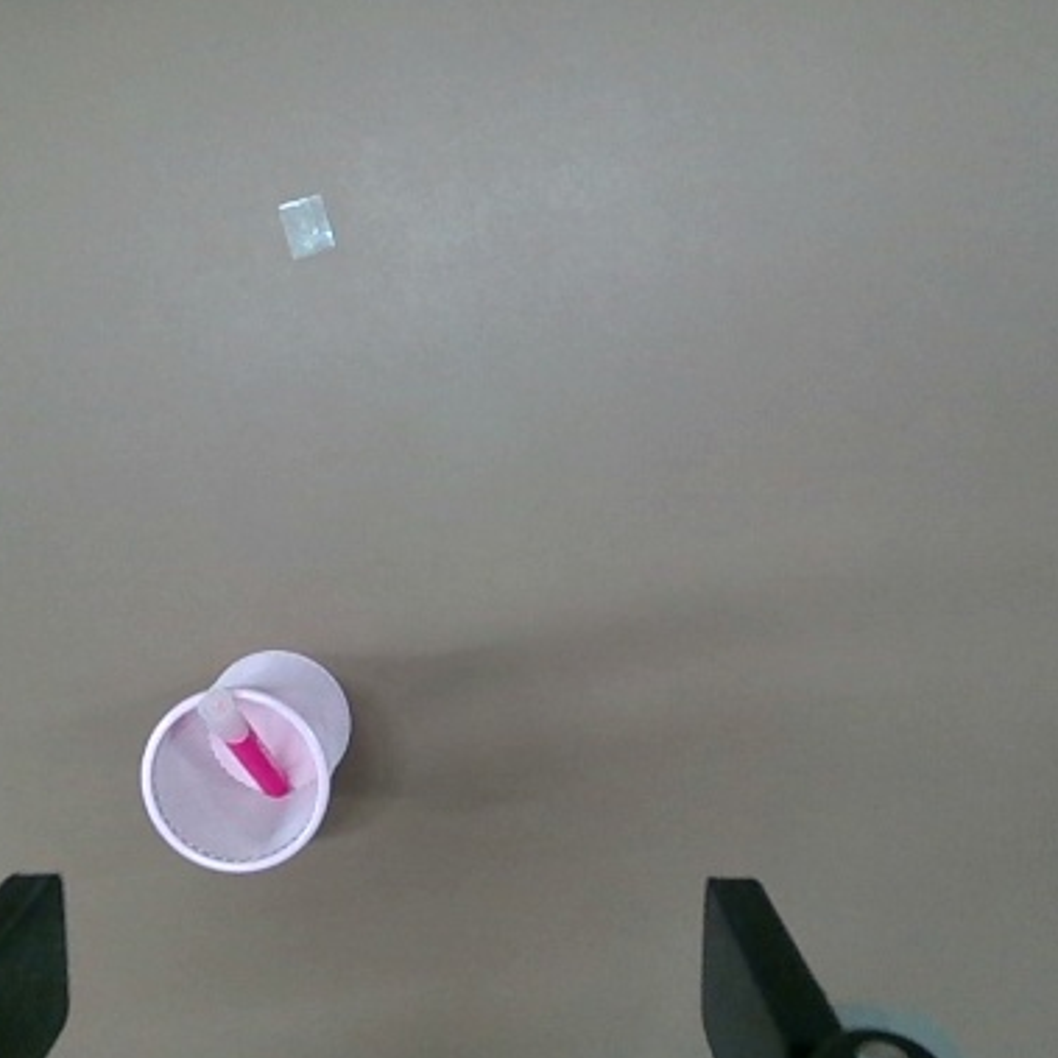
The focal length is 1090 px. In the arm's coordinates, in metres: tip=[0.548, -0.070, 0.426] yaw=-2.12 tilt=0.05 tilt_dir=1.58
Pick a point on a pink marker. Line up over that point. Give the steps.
Pink marker: pixel (221, 716)
Where the gripper would land: (476, 510)
Offset right in the picture ≈ -0.118 m
Offset up in the picture ≈ -0.081 m
Picture right, in the arm's axes = (cos(yaw), sin(yaw)) = (cos(-2.12), sin(-2.12)) = (-0.522, -0.853)
Picture up, in the arm's axes = (-sin(yaw), cos(yaw)) = (0.853, -0.522)
Move = offset right × picture right + offset up × picture up = -0.118 × (-0.522, -0.853) + (-0.081) × (0.853, -0.522) = (-0.007, 0.143) m
New position = tip + move = (0.548, -0.070) + (-0.007, 0.143) = (0.541, 0.073) m
Length of the move = √((-0.007)² + 0.143²) = 0.143 m
Lined up before moving (within 0.02 m)? 0.143 ≥ 0.02, so no
